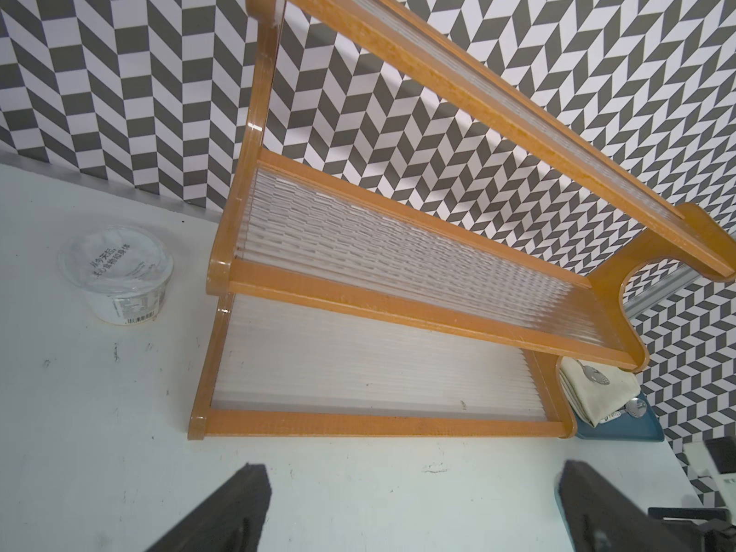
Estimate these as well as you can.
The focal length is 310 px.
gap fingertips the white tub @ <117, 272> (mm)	280
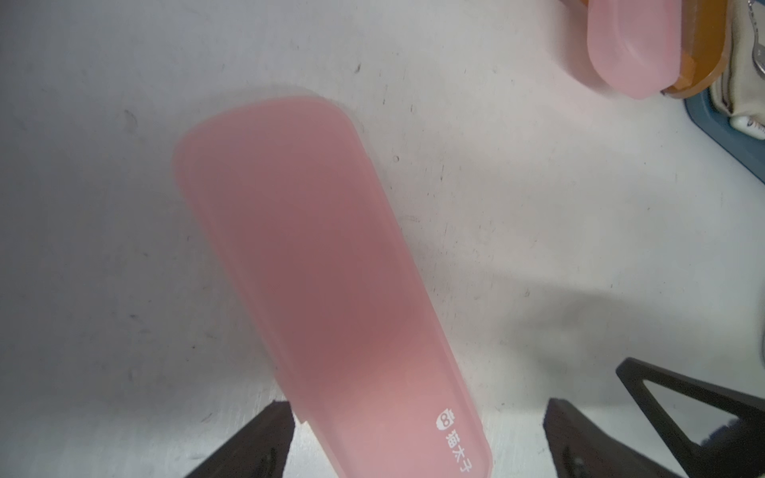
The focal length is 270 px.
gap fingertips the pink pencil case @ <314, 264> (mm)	75
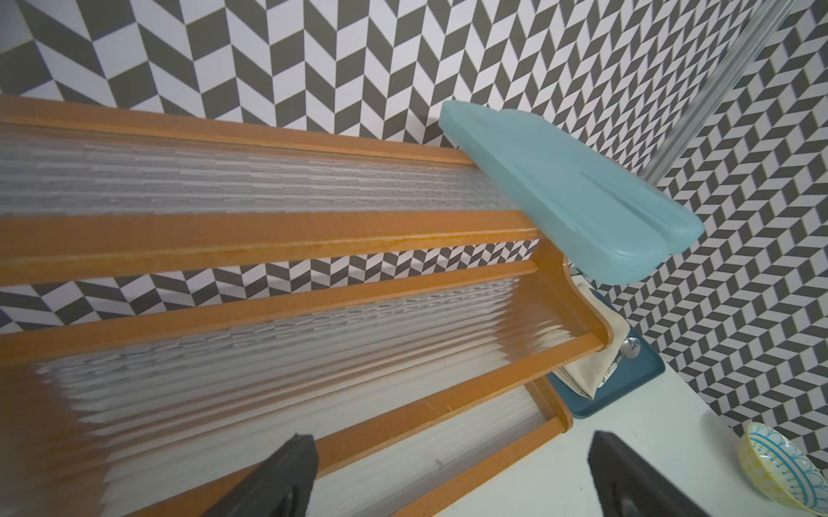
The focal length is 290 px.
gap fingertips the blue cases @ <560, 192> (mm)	159
